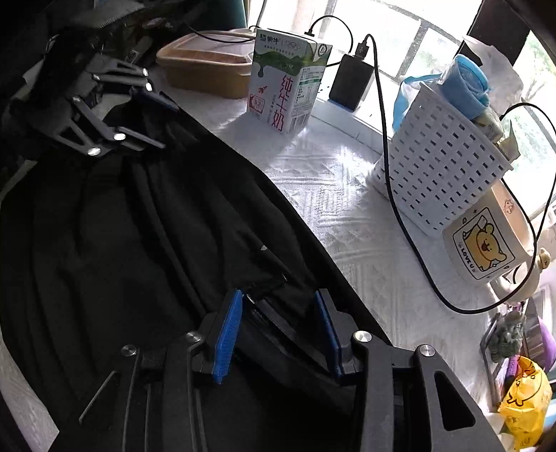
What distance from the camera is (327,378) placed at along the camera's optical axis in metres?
0.10

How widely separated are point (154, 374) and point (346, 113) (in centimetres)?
28.1

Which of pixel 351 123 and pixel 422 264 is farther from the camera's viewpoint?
pixel 351 123

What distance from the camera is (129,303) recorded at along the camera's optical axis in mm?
106

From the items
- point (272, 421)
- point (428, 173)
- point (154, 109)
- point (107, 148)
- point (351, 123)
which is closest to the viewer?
point (272, 421)

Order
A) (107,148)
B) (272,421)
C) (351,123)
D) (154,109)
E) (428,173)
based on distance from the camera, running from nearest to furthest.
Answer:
(272,421) < (107,148) < (428,173) < (154,109) < (351,123)

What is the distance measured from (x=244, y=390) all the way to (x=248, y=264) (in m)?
0.07

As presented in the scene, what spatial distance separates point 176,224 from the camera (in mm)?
138

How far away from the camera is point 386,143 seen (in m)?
0.16

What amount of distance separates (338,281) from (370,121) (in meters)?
0.20

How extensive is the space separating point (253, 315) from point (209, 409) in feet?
0.20

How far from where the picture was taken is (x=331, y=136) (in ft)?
0.76

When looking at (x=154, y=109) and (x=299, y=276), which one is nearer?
(x=299, y=276)

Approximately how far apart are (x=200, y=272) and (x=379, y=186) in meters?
0.17

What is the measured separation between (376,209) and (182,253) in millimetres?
163

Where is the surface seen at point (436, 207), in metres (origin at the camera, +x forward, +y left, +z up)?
(0.156, -0.140, 0.018)

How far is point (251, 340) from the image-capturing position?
0.342 feet

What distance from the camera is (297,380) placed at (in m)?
0.10

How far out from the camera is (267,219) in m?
0.14

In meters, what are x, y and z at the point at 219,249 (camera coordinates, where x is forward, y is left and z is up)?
(0.133, 0.037, -0.015)

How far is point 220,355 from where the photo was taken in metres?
0.07

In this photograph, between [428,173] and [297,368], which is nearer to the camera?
[297,368]

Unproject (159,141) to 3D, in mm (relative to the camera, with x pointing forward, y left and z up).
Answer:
(179, 114, 84)
